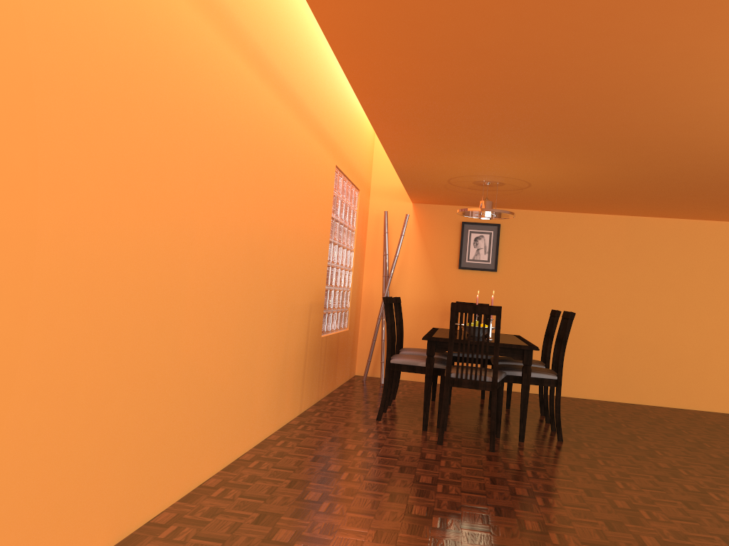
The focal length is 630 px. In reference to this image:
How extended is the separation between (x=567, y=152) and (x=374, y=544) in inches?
98.5

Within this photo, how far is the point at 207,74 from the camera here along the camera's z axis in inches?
90.1

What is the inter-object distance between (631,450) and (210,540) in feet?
9.08

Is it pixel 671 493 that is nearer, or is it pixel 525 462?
pixel 671 493

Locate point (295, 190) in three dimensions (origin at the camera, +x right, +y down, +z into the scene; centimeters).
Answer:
(-39, -46, 354)

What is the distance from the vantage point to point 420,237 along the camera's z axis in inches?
240

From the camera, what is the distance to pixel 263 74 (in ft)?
9.44

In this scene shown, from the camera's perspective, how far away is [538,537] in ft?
7.35

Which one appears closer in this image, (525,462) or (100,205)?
(100,205)

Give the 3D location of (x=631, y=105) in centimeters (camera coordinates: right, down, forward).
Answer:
(115, -72, 272)

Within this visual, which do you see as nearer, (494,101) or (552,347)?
(494,101)

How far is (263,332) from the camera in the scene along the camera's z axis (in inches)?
125

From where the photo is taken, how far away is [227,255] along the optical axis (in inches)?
103

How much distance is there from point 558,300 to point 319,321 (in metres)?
2.59

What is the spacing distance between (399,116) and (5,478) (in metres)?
2.37

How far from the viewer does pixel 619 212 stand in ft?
18.7

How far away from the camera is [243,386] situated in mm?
2941

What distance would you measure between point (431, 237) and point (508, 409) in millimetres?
1896

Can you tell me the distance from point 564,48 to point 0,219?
71.3 inches

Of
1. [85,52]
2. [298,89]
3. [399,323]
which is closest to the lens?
[85,52]

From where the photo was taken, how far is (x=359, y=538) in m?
2.10

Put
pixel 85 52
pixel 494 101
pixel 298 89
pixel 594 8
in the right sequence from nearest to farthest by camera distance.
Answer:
1. pixel 85 52
2. pixel 594 8
3. pixel 494 101
4. pixel 298 89

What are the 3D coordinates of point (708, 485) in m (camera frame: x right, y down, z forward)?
(1.70, 1.05, 3.12)
